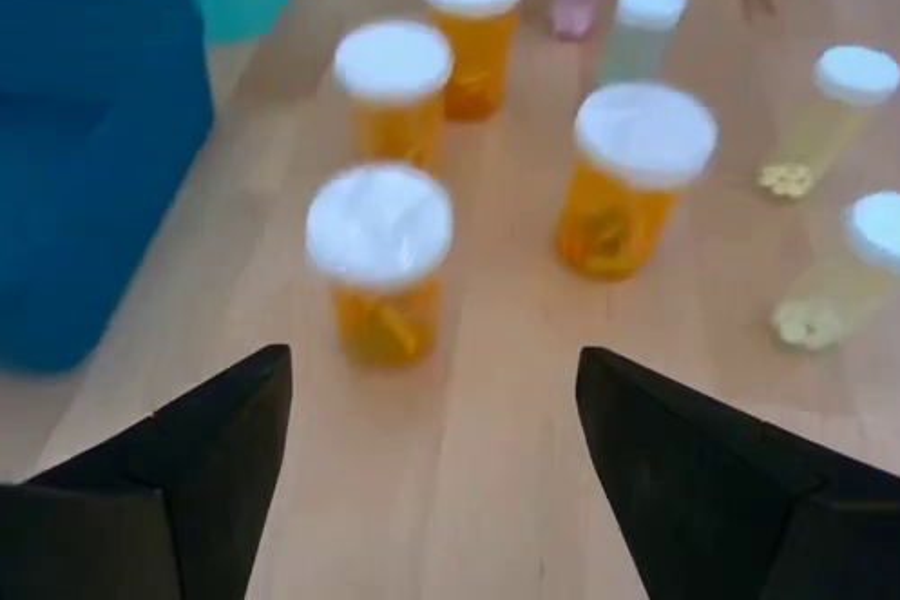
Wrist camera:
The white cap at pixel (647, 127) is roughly 4.7 cm across.
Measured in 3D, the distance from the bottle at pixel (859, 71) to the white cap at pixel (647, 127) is 9.3 cm.
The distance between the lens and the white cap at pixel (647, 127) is 20.2 cm.
